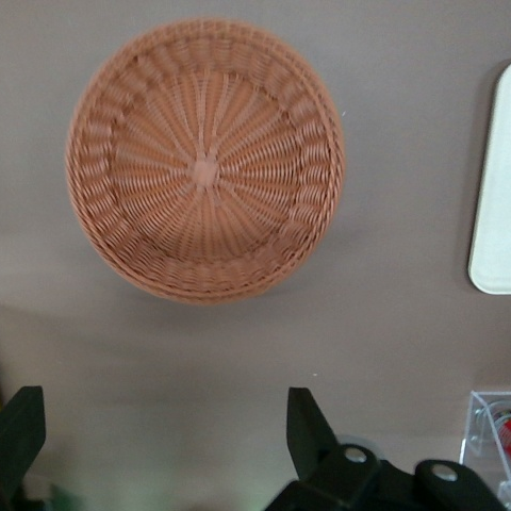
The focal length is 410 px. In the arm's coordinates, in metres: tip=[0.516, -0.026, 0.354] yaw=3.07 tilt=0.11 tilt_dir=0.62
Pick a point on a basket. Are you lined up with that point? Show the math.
Basket: at (204, 146)
Where the gripper would land: (211, 238)
Error right in the image ~ -0.007 m
Error up in the image ~ 0.106 m
Image right, in the arm's axes = (cos(yaw), sin(yaw)) = (cos(3.07), sin(3.07)) = (-0.997, 0.072)
Image up, in the arm's axes = (-sin(yaw), cos(yaw)) = (-0.072, -0.997)
Move = error right * image right + error up * image up = -0.007 * (-0.997, 0.072) + 0.106 * (-0.072, -0.997) = (-0.001, -0.106) m
Target = tip + move = (0.516, -0.026) + (-0.001, -0.106) = (0.515, -0.132) m
Length of the move = sqrt((-0.001)**2 + (-0.106)**2) = 0.106 m
Lined up (within 0.02 m)? 0.106 >= 0.02, so no
